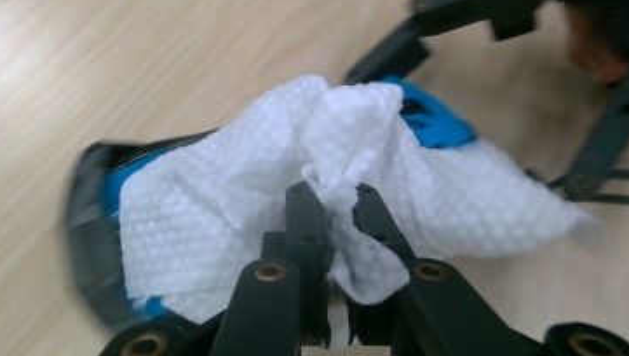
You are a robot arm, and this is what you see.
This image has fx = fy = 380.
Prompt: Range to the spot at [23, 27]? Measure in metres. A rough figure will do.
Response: 0.18 m.

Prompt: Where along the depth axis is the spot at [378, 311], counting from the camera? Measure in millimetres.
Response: 72 mm.

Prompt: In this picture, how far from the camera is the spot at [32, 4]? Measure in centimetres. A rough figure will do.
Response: 19 cm.

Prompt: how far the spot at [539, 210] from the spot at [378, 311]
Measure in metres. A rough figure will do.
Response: 0.07 m.

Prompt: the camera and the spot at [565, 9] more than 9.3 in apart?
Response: Nope.

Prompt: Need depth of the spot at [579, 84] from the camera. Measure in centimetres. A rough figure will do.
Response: 20 cm.

